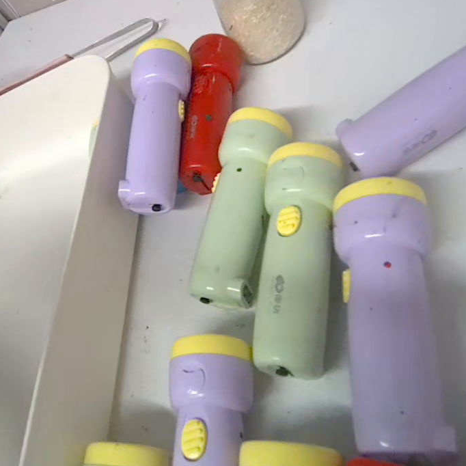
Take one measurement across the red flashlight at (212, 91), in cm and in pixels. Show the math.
Physical size: about 12.4 cm
Opposite edges: (204, 194), (218, 34)
Apparent size = sqrt((218 - 204)^2 + (194 - 34)^2) = 161 px
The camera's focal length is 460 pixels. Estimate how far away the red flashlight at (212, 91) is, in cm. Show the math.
Depth = focal length * physical size / apparent size = 460 * 12.4 / 161 = 35.4 cm
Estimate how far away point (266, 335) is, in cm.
23.1
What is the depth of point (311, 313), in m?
0.227
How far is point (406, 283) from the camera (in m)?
0.208
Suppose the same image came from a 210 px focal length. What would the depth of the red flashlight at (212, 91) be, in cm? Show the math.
Depth = focal length * physical size / apparent size = 210 * 12.4 / 161 = 16.2 cm
